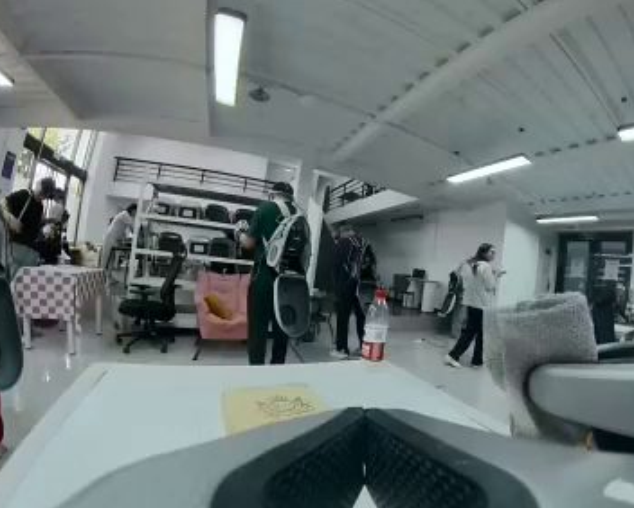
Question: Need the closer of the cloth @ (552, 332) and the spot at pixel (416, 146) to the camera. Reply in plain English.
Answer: Measured from the camera, the closer of the cloth @ (552, 332) and the spot at pixel (416, 146) is the cloth @ (552, 332).

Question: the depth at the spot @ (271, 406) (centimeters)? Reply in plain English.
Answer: The spot @ (271, 406) lies at roughly 40.7 centimeters from the camera.

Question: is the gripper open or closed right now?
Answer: the gripper looks closed, with its two fingers meeting in the middle.

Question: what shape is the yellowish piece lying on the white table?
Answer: it looks flat and roughly rectangular.

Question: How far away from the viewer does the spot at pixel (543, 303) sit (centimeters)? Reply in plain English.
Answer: From the look of it, the spot at pixel (543, 303) is 11.2 centimeters from the camera.

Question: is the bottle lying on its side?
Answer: no, it's standing upright.

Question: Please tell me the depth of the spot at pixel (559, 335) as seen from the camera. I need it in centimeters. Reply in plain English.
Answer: Along the camera's viewing axis, the spot at pixel (559, 335) is 10.1 centimeters out.

